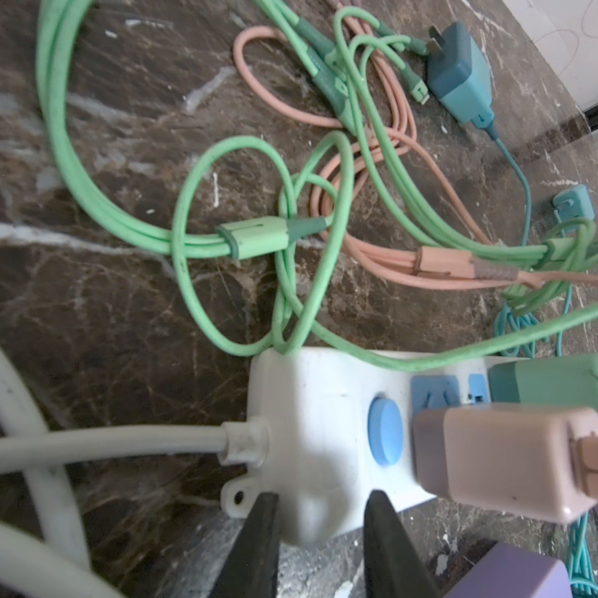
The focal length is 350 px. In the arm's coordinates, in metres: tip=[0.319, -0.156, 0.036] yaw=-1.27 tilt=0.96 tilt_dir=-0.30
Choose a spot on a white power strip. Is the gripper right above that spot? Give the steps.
White power strip: at (313, 389)
Where the gripper would land: (317, 515)
Error right in the image ≈ -0.002 m
Error up in the image ≈ 0.031 m
Image right, in the arm's axes = (cos(yaw), sin(yaw)) = (cos(-1.27), sin(-1.27)) = (0.296, -0.955)
Image up, in the arm's axes = (-sin(yaw), cos(yaw)) = (0.955, 0.296)
Move = error right · image right + error up · image up = -0.002 · (0.296, -0.955) + 0.031 · (0.955, 0.296) = (0.029, 0.011) m
Goal = tip + move = (0.319, -0.156) + (0.029, 0.011) = (0.348, -0.145) m
Length of the move = √(0.029² + 0.011²) = 0.031 m
Lined up (within 0.02 m)? 0.031 ≥ 0.02, so no
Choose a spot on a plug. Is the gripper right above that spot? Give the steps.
Plug: at (459, 72)
Where the gripper would land: (317, 515)
Error right in the image ≈ 0.122 m
Error up in the image ≈ 0.229 m
Image right, in the arm's axes = (cos(yaw), sin(yaw)) = (cos(-1.27), sin(-1.27)) = (0.296, -0.955)
Image up, in the arm's axes = (-sin(yaw), cos(yaw)) = (0.955, 0.296)
Move = error right · image right + error up · image up = 0.122 · (0.296, -0.955) + 0.229 · (0.955, 0.296) = (0.255, -0.049) m
Goal = tip + move = (0.319, -0.156) + (0.255, -0.049) = (0.574, -0.205) m
Length of the move = √(0.255² + (-0.049)²) = 0.260 m
Lined up (within 0.02 m)? 0.260 ≥ 0.02, so no
